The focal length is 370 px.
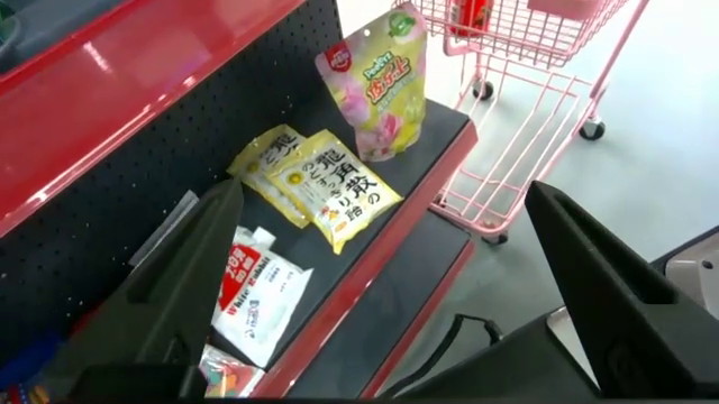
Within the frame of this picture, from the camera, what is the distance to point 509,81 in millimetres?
1305

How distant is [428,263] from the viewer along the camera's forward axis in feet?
2.996

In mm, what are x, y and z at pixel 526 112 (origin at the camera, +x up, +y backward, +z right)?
(323, -1220, 556)

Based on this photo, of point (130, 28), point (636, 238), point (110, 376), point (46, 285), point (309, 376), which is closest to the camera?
point (110, 376)

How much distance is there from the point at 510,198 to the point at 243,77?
798 millimetres

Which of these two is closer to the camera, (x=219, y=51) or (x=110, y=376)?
(x=110, y=376)

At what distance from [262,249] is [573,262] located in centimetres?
45.4

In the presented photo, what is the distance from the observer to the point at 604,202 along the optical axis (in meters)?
1.052

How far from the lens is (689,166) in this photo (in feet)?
3.519

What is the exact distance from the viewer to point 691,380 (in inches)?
2.53

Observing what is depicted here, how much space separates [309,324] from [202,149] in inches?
12.37

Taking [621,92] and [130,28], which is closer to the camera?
[130,28]

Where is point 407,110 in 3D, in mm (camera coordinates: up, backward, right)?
(153, -568, 75)

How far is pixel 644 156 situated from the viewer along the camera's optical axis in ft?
3.643

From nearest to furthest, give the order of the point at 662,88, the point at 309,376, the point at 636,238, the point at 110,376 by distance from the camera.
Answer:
the point at 110,376 < the point at 309,376 < the point at 636,238 < the point at 662,88

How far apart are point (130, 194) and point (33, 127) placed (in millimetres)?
422

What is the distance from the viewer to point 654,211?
3.346 ft

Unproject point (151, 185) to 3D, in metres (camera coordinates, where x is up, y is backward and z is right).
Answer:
(0.035, -0.531, -0.299)

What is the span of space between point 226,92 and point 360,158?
22.9cm

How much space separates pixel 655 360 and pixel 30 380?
631mm

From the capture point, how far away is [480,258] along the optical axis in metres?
1.018

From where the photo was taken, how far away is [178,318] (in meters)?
0.081

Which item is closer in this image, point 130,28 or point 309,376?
point 130,28
